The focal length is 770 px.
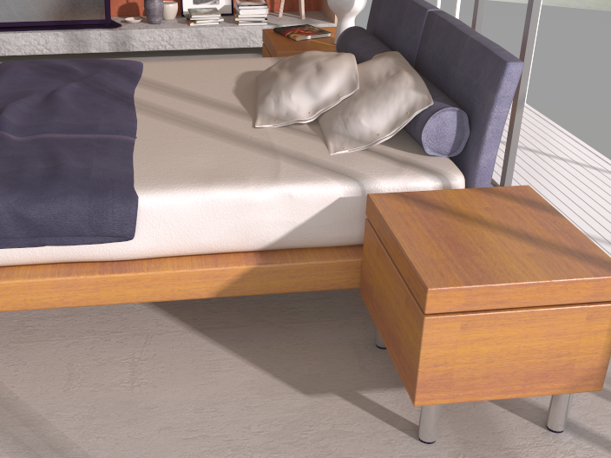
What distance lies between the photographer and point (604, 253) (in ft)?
7.29

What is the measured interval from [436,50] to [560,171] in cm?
127

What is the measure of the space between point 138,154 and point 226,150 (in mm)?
328

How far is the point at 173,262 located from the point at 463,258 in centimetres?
101

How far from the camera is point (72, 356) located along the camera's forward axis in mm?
2641

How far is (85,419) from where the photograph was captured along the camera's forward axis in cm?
235

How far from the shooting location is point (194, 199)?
2.57 meters

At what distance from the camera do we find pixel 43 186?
2.49 m

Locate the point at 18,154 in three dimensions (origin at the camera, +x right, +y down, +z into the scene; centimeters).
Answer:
(-104, -27, 273)

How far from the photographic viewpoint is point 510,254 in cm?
220

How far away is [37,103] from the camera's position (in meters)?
3.27

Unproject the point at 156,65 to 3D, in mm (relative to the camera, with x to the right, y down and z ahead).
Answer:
(-784, -861, 4030)

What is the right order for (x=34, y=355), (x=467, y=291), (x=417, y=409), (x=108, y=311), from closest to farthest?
1. (x=467, y=291)
2. (x=417, y=409)
3. (x=34, y=355)
4. (x=108, y=311)

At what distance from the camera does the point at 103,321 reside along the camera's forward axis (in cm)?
285

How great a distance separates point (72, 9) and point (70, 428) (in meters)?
4.69

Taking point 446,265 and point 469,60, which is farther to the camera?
point 469,60

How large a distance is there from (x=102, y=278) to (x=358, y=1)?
2479 millimetres

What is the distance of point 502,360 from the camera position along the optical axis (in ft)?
7.11

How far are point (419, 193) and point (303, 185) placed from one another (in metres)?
0.39

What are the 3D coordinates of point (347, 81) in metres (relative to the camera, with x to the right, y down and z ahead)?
(0.17, -0.60, 3.17)

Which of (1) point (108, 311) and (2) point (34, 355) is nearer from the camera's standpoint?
(2) point (34, 355)

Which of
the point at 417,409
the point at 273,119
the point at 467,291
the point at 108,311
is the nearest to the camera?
the point at 467,291

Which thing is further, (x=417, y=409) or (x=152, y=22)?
(x=152, y=22)
